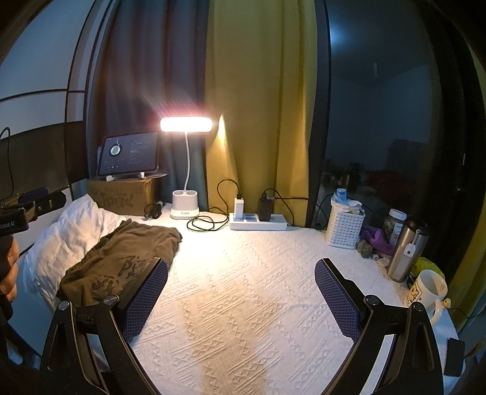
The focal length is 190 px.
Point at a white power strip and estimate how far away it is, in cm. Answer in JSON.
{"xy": [250, 222], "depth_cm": 58.9}
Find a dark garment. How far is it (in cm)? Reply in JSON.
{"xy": [122, 254], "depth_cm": 37.1}
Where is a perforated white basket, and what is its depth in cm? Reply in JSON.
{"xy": [345, 225], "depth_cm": 48.0}
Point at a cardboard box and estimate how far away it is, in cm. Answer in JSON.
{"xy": [120, 196], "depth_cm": 55.8}
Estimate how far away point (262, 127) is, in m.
0.527
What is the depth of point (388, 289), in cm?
31.9
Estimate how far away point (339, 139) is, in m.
0.530
